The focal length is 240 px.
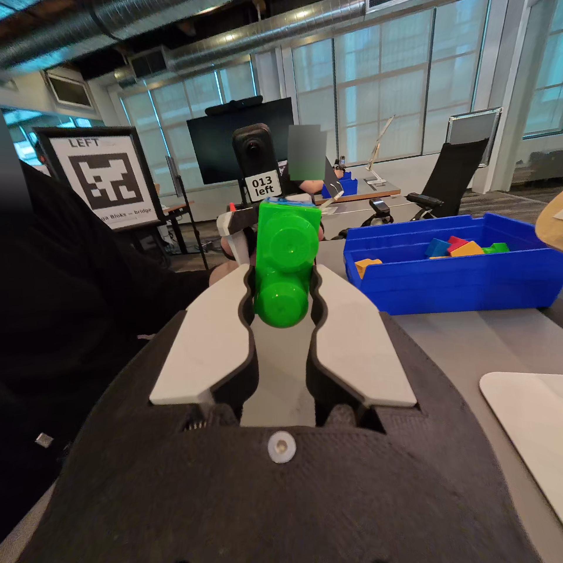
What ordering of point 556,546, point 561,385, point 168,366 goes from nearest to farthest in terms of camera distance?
point 168,366 → point 556,546 → point 561,385

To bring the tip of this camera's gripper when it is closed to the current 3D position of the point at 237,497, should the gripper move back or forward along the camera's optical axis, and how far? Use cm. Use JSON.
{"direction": "back", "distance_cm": 10.2}

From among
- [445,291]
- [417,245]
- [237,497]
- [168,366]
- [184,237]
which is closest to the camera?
[237,497]

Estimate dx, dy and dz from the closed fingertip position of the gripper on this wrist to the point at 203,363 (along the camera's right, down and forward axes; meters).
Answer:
(-0.025, 0.033, -0.073)

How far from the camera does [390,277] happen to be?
354mm

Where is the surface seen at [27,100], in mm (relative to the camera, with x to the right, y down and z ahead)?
(-3868, -2758, 3592)

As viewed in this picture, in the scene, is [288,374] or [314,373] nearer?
[314,373]

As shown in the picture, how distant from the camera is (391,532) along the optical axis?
40mm

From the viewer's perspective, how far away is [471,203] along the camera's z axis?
12.438ft

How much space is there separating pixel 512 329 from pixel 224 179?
425.6 centimetres

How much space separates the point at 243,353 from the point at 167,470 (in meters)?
0.03

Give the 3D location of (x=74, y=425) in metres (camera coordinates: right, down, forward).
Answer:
(-0.234, 0.163, 0.267)

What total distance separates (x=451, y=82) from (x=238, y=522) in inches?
231.25

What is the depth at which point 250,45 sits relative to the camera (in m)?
3.64

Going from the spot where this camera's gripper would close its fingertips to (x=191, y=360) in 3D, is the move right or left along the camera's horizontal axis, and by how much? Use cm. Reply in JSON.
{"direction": "left", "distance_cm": 2.9}

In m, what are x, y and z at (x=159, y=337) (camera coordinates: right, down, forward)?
(-0.042, 0.019, 0.081)

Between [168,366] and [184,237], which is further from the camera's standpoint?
[184,237]

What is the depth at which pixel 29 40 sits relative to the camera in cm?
290.5

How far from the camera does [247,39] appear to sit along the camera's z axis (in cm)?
357.6

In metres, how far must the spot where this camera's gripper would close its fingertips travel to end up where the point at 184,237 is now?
5.09

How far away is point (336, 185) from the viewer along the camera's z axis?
1.62 m

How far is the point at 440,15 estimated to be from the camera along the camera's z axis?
11.836ft

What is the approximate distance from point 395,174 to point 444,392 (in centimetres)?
542.1

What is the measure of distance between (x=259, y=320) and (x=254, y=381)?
0.37 m

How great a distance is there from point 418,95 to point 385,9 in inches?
55.12

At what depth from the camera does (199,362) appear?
0.07m
